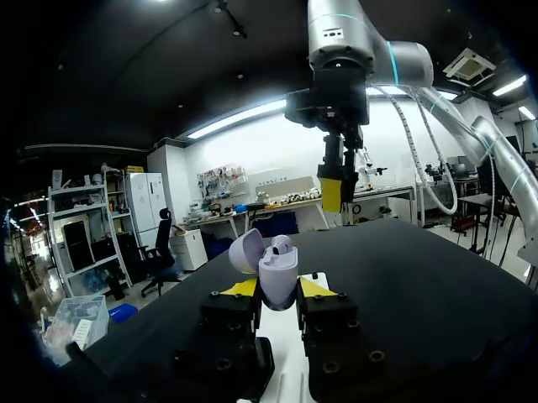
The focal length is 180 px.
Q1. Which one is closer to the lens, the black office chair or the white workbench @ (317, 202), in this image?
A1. black office chair

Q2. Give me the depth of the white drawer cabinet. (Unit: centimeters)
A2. 244.2

